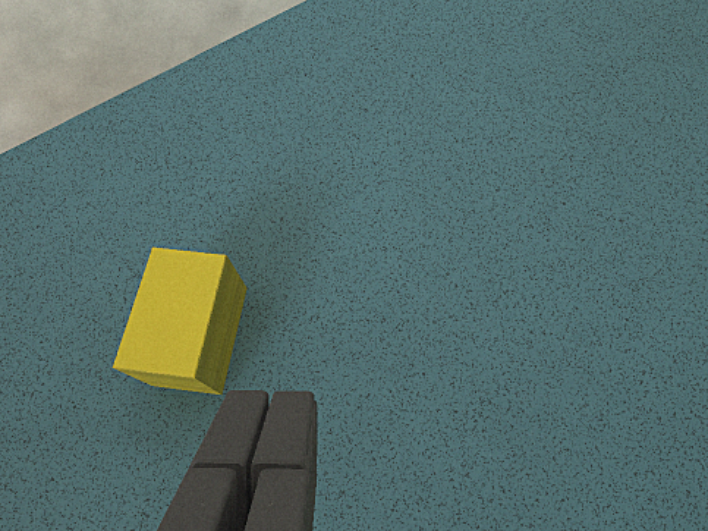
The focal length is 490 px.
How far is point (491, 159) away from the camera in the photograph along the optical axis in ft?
1.15

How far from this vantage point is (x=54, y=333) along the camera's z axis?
30.6 cm

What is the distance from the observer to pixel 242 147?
14.20 inches

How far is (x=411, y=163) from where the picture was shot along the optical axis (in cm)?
35.1

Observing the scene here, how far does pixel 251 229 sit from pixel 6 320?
0.16 meters

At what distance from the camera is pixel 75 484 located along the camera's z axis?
270mm

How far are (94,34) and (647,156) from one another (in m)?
0.66

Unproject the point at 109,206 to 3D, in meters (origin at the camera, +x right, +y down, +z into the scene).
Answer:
(-0.172, -0.042, 0.343)

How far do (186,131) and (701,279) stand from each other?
1.207ft

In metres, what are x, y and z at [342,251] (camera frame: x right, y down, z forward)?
(-0.008, -0.010, 0.324)

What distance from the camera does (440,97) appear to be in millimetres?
375

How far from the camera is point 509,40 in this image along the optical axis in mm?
397

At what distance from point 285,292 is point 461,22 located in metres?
0.28

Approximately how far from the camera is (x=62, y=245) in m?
0.33
